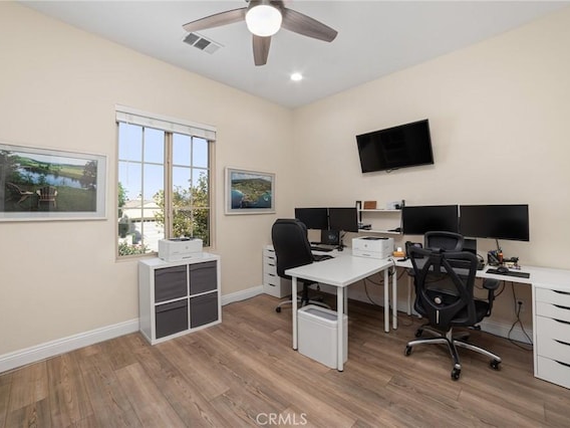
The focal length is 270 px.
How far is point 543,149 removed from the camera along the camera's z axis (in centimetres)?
257

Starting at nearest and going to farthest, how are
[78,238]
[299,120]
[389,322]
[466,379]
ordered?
[466,379] < [78,238] < [389,322] < [299,120]

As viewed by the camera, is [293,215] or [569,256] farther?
[293,215]

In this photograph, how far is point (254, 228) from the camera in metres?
4.09

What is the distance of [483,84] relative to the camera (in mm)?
2858

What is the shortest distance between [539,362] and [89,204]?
13.4ft

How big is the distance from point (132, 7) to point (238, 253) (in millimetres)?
2913

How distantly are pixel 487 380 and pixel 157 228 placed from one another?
3434mm

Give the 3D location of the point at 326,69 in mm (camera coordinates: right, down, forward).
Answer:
(515, -1803, 3361)

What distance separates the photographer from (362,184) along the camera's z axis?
12.6 feet

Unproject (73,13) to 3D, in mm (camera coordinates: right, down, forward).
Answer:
(-1890, -1788, 2334)

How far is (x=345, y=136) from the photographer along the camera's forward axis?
4.00 meters

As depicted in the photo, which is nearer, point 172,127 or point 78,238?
point 78,238

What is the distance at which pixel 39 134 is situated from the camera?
2312mm

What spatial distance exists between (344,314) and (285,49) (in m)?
2.77

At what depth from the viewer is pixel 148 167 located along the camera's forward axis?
3.07 meters

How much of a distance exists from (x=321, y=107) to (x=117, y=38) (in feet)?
9.16

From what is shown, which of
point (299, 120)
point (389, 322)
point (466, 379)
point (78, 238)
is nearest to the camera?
point (466, 379)

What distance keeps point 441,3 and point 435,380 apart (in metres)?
3.10

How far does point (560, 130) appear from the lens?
2.49 meters

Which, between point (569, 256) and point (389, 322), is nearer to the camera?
point (569, 256)

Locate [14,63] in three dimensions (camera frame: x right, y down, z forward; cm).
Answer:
(-230, -127, 220)

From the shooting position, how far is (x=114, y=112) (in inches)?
107
